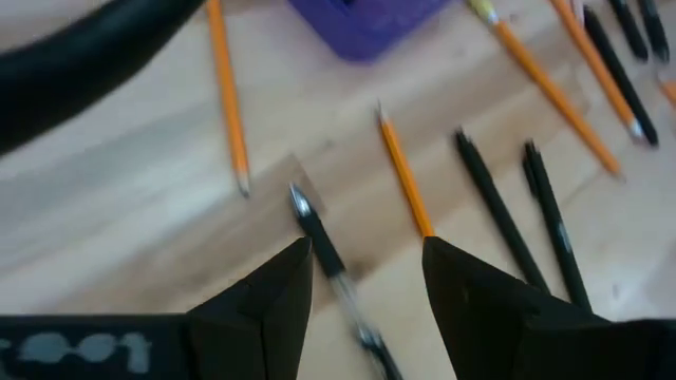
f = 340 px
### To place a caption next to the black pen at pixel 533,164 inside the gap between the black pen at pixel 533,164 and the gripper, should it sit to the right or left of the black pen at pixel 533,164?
left

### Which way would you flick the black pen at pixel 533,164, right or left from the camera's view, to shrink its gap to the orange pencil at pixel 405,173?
left

